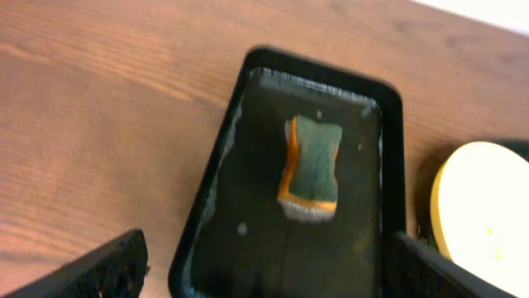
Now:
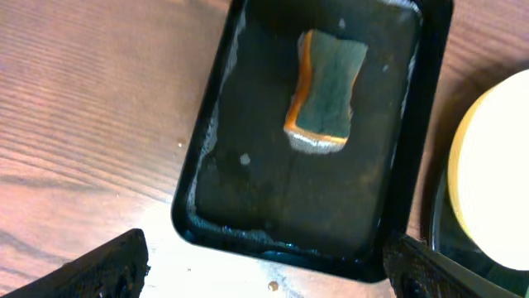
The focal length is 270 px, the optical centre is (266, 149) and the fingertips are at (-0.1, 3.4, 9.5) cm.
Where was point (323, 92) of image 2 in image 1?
[310, 163]
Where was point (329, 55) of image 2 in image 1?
[312, 135]
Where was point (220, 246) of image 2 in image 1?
out of view
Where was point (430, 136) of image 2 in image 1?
[410, 205]
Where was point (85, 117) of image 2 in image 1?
[90, 191]
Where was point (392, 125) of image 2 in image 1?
[374, 194]
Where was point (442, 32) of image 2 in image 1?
[398, 119]
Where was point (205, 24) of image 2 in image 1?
[207, 116]
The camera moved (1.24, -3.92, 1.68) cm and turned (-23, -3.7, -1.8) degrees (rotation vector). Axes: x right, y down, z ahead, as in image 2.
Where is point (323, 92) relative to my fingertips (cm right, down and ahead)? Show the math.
In image 1: (310, 163)
Lens distortion: small
With the camera's turn undone = (310, 163) rotated by (23, 3.7, 1.8) degrees = (333, 52)
Disparity in y = 52 - 92 = -40 px
Pixels from centre = 52 - 149 = -97 px
Depth = (focal length · move down - pixels from centre · move ahead) / disparity = (270 · (-3.92) - (-97) · 1.68) / (-40) = (-1058.4 - (-162.96)) / (-40) = -895.44 / (-40) = 22.4 cm
Right of the camera = (x - centre x) · depth / focal length = (323 - 266) · 22.4 / 270 = 4.7 cm
Down from the camera = (y - centre y) · depth / focal length = (92 - 149) · 22.4 / 270 = -4.7 cm
Offset = (right, down, depth) - fingertips = (4.7, -4.7, 22.4) - (-0.1, 3.4, 9.5) = (4.8, -8.1, 12.9) cm
Between the fingers? no
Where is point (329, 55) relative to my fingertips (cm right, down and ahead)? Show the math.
In image 1: (312, 135)
Lens distortion: small
With the camera's turn undone = (312, 135) rotated by (23, 3.7, 1.8) degrees = (339, 18)
Disparity in y = 18 - 55 = -37 px
Pixels from centre = 18 - 149 = -131 px
Depth = (focal length · move down - pixels from centre · move ahead) / disparity = (270 · (-3.92) - (-131) · 1.68) / (-37) = (-1058.4 - (-220.08)) / (-37) = -838.32 / (-37) = 22.7 cm
Right of the camera = (x - centre x) · depth / focal length = (329 - 266) · 22.7 / 270 = 5.3 cm
Down from the camera = (y - centre y) · depth / focal length = (55 - 149) · 22.7 / 270 = -7.9 cm
Offset = (right, down, depth) - fingertips = (5.3, -7.9, 22.7) - (-0.1, 3.4, 9.5) = (5.4, -11.3, 13.2) cm
Between the fingers? no
